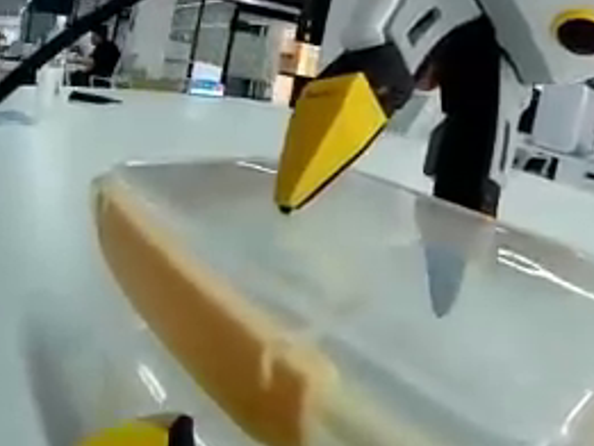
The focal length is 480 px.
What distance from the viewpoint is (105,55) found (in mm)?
4489

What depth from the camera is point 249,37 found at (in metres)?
5.564

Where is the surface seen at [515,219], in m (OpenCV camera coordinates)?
(0.277, -0.004, 0.569)

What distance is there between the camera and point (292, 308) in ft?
0.319

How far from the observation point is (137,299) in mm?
132

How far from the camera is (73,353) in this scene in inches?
7.99

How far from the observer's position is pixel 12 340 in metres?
0.200

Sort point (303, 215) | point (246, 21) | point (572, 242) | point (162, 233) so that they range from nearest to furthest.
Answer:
1. point (162, 233)
2. point (303, 215)
3. point (572, 242)
4. point (246, 21)

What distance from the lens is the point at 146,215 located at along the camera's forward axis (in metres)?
0.134

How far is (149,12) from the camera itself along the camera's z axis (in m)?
5.625

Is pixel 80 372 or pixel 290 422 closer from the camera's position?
pixel 290 422

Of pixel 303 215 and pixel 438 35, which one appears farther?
pixel 438 35

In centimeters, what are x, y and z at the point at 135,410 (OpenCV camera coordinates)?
(-6.8, 7.3, 17.4)

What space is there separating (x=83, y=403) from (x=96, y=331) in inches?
2.27

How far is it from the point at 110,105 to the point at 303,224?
3.796 ft

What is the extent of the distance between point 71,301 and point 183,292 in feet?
0.571

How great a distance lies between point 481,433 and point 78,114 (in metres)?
1.048

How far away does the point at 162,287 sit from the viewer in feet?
0.382

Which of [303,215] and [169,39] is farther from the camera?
[169,39]

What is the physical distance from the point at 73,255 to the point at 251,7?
5907 millimetres

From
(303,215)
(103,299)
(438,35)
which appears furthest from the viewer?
(103,299)

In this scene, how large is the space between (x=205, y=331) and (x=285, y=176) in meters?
0.066

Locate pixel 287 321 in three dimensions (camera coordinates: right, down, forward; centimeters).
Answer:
(-0.2, 1.9, 9.2)
